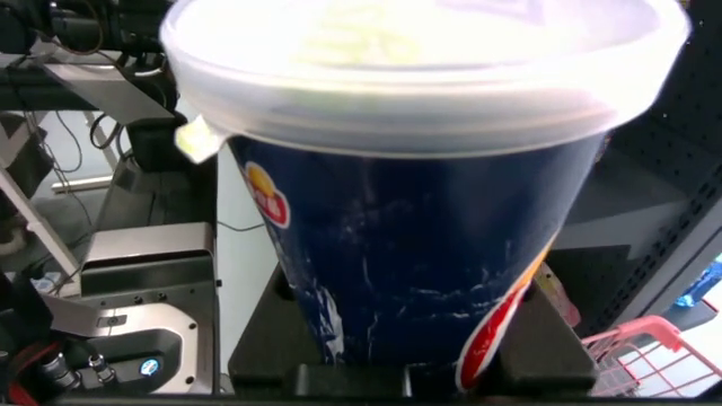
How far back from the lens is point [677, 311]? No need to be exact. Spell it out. twenty-five inches
